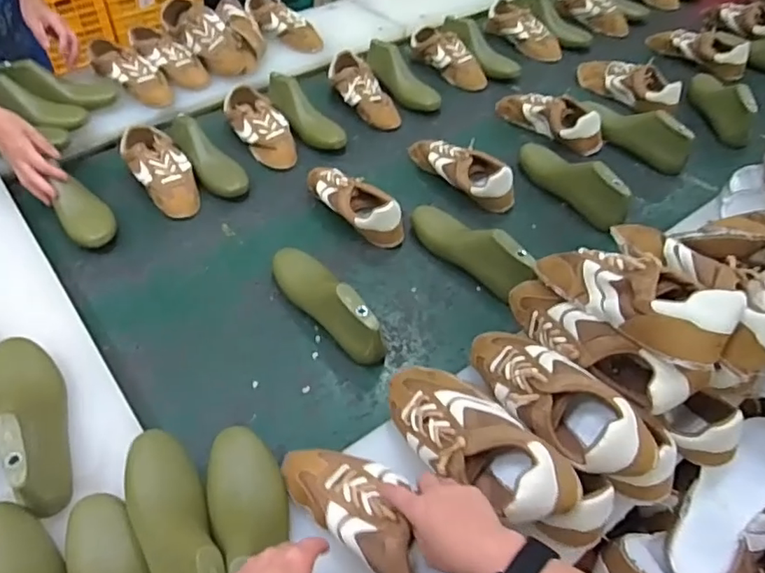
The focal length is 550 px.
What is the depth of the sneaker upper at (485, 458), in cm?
58.7
